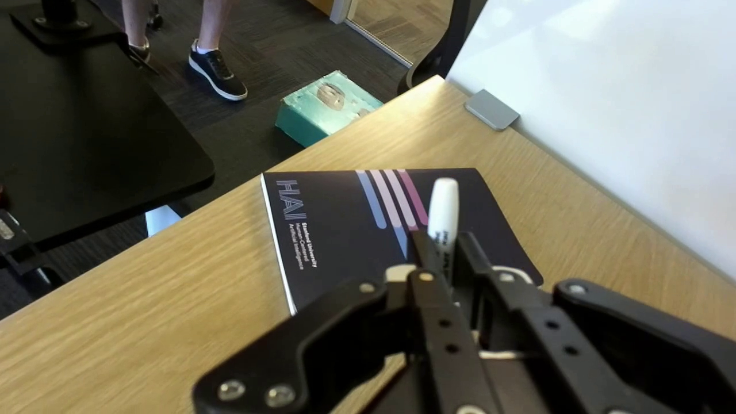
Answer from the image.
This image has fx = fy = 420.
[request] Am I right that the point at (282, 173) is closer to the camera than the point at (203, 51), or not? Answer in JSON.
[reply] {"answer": true}
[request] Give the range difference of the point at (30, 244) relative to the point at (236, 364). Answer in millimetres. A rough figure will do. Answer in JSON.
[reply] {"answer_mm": 183}
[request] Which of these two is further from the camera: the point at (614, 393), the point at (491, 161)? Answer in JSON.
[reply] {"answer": "point at (491, 161)"}
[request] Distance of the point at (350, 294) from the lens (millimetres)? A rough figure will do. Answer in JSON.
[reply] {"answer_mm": 117}
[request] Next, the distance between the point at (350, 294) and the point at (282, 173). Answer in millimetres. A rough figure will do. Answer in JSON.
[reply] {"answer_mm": 228}
